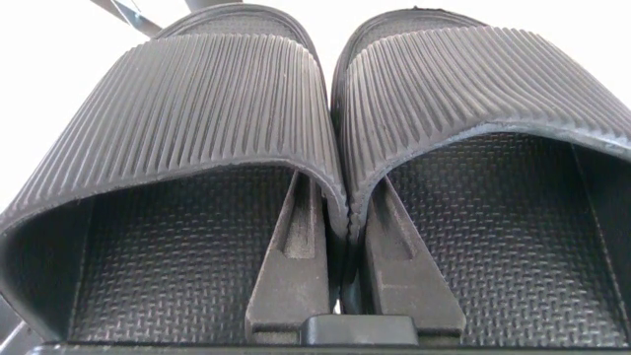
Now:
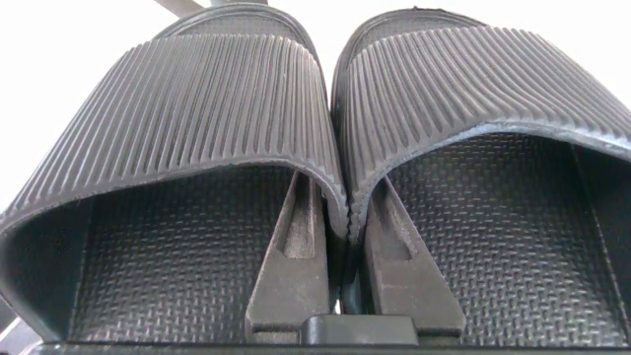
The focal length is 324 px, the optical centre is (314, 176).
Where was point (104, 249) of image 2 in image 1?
on the gripper
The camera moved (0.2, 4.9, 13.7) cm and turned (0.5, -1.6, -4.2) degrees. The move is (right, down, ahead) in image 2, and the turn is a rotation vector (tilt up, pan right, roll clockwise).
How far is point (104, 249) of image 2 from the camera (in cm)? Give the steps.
In image 1: it moves with the camera, so can't triangulate
Depth ≈ 10.0 cm
